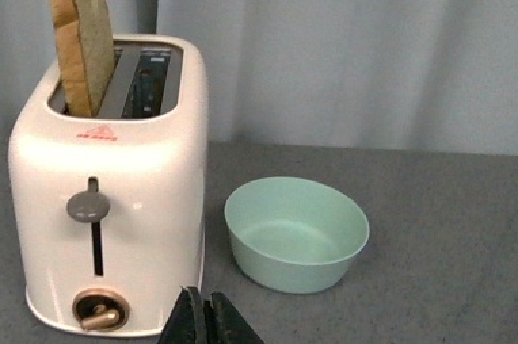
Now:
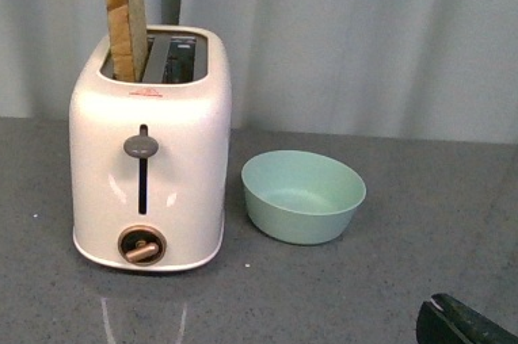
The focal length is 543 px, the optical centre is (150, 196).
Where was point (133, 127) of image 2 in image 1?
[82, 180]
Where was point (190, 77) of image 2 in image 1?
[159, 104]
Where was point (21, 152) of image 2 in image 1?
out of view
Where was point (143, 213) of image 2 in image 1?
[99, 274]
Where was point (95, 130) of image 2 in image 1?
[39, 181]
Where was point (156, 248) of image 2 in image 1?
[116, 315]
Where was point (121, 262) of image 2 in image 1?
[78, 327]
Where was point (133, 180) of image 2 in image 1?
[86, 239]
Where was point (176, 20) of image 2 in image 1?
[154, 24]
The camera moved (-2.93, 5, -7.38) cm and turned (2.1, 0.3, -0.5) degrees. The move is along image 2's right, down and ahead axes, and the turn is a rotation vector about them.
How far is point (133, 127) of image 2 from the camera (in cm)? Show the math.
In image 1: (82, 180)
Lens distortion: small
With the camera's turn undone = (82, 180) rotated by (-2.1, -0.3, 0.5) degrees = (79, 199)
Disparity in y = 199 - 127 = 72 px
Pixels from centre = 199 - 196 = 3 px
Depth = (focal length * move down - pixels from centre * move ahead) / disparity = (543 * 5 - 3 * (-7.38)) / 72 = (2715 - (-22.14)) / 72 = 2737.14 / 72 = 38.0 cm
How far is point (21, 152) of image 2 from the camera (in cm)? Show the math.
In image 1: out of view, so can't triangulate
Depth by eye: about 66.6 cm
